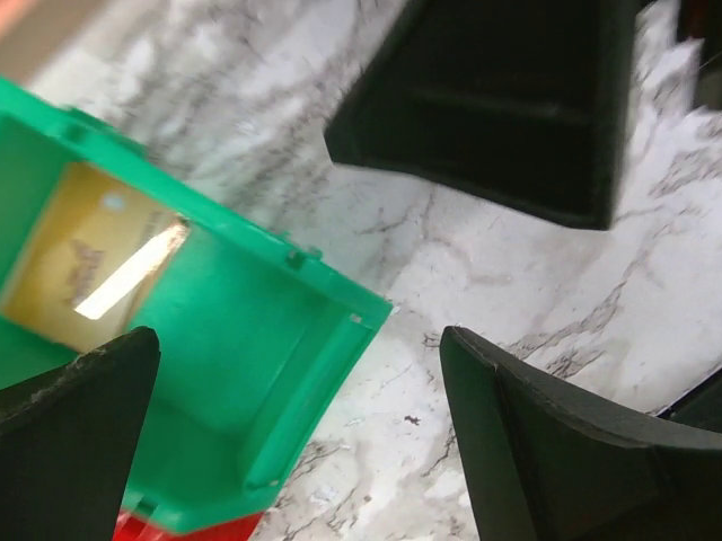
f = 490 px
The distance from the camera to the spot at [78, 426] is 0.09 metres.
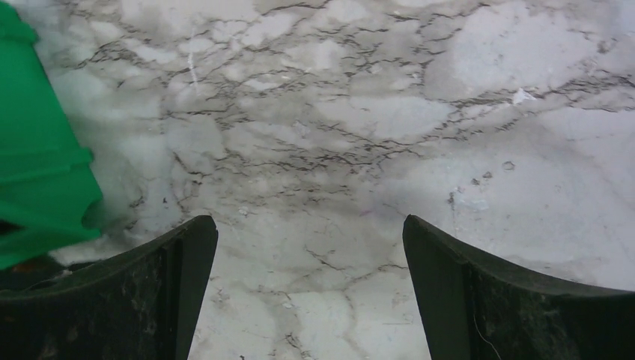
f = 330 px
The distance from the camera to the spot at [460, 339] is 0.09 metres.
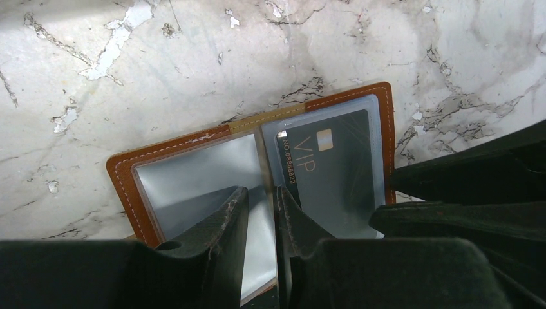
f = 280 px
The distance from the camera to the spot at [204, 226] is 0.09 metres.
